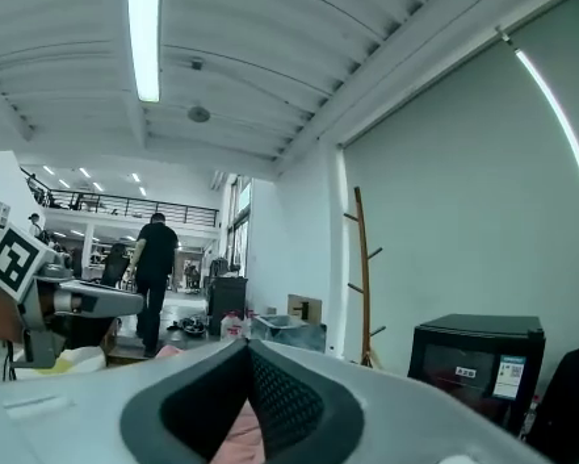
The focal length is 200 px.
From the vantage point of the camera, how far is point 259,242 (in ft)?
10.69

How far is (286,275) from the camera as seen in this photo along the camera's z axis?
91.31 inches

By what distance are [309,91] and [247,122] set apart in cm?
77.0

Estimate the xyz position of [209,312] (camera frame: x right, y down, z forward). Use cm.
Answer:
(-112.9, 116.5, 255.1)

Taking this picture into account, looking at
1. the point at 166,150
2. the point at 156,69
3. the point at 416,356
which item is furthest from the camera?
the point at 166,150

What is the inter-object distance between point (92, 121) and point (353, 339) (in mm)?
3629

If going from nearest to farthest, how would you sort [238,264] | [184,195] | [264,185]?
[264,185], [238,264], [184,195]

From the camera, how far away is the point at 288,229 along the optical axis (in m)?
2.47

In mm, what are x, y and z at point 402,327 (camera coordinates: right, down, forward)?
(794, 632, 1223)

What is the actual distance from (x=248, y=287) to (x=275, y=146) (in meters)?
2.31

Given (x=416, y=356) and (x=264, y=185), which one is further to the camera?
(x=264, y=185)

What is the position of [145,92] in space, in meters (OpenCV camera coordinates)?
(-1.071, -1.138, 1.122)

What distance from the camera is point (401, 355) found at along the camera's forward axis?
1.17 metres

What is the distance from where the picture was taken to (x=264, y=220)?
316.8 centimetres

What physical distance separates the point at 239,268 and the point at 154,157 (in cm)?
246.9

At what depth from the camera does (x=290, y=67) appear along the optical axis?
4.761 feet

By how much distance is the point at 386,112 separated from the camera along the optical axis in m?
1.52

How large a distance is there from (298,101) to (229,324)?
2.50m

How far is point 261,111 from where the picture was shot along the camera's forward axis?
193.2cm

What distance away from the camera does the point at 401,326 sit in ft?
4.05

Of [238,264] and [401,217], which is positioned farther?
[238,264]

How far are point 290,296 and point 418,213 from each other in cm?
149.1
